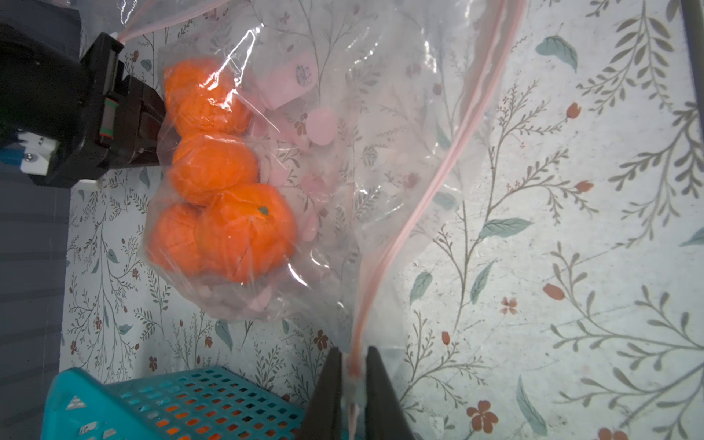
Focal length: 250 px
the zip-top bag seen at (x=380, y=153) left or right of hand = Right
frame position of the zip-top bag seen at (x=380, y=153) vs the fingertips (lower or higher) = Higher
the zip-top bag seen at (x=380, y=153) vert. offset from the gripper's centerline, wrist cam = Up by 0.043 m
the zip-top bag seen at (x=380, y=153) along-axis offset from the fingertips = 0.137 m
